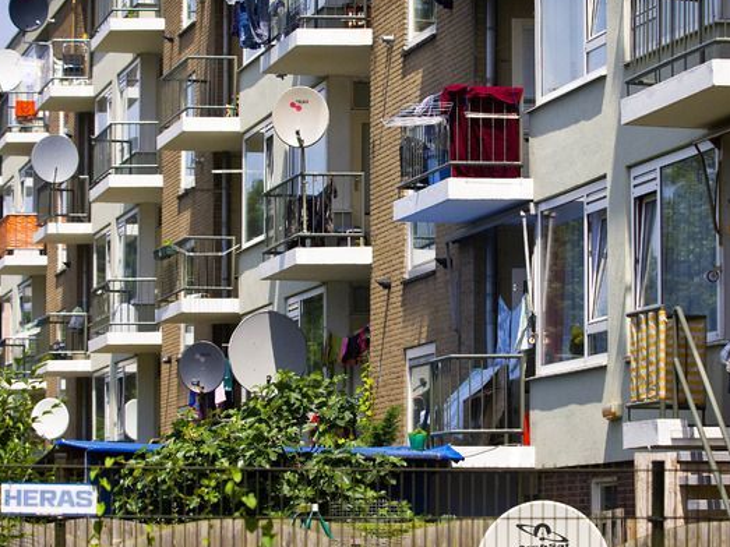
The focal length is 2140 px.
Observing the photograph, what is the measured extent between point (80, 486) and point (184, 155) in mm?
27339

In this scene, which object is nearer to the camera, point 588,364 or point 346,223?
point 588,364

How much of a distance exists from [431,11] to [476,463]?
6.93 meters

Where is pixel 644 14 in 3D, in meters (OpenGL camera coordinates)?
(2.70, 2.51, -20.69)

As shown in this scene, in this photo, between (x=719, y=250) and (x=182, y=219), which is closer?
(x=719, y=250)

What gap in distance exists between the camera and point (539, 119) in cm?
2367

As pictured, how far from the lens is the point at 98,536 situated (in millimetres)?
14261

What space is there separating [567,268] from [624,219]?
1.82m

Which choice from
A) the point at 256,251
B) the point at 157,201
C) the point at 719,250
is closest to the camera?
the point at 719,250

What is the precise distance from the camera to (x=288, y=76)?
33134mm

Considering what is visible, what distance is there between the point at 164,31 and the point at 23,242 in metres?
14.7

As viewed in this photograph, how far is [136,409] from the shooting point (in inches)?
1731

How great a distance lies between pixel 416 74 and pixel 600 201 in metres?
6.02

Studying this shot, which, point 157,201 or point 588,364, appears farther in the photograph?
point 157,201

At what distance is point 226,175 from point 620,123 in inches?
700

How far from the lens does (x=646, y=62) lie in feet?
67.3

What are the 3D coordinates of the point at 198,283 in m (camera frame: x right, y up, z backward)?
(-2.89, -0.18, -37.24)

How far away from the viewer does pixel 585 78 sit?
22.4m

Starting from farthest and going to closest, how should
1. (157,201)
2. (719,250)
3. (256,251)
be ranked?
(157,201) > (256,251) > (719,250)

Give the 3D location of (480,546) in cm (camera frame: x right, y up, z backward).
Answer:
(80, -189, -1481)

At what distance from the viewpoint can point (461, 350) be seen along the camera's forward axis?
2579 cm

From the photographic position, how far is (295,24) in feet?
101

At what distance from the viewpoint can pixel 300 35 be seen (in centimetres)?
2994
